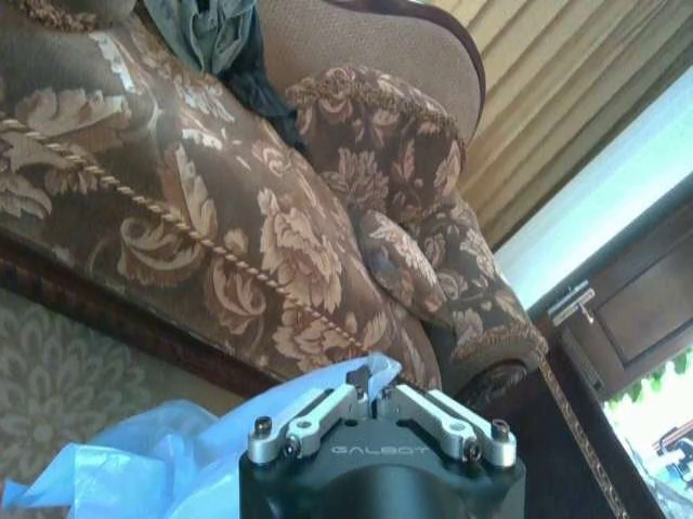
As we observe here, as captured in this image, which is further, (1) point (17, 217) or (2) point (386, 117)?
(2) point (386, 117)

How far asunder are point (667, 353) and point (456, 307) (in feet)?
6.641

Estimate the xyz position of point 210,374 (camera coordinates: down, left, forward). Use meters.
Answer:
(0.218, 0.367, 0.915)

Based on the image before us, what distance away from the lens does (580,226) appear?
224.4 cm

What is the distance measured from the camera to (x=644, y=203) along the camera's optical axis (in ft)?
6.581

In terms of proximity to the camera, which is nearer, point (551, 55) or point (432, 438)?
point (432, 438)

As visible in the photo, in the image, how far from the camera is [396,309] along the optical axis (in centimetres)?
113.3

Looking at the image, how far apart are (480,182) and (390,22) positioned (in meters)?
1.587

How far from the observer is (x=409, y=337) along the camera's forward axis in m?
1.089

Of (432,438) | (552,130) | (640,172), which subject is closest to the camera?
(432,438)

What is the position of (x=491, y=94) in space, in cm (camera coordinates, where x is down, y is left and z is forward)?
(-86.3, -95.1, 239.5)

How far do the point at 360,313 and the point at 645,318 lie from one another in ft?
7.383

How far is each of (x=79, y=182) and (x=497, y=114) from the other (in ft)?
8.308

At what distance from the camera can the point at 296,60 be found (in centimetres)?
134.3

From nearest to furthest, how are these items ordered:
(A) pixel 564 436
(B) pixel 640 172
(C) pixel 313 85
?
(A) pixel 564 436 < (C) pixel 313 85 < (B) pixel 640 172

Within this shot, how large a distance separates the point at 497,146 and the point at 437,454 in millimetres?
2810

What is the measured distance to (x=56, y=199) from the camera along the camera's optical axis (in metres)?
0.548

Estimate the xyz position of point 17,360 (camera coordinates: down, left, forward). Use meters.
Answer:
(0.149, 0.678, 0.712)

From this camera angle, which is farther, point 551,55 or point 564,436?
point 551,55

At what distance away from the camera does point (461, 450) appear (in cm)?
12.7

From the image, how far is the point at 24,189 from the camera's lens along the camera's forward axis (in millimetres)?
528

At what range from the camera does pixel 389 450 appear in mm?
127

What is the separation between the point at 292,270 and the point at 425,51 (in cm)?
111.0
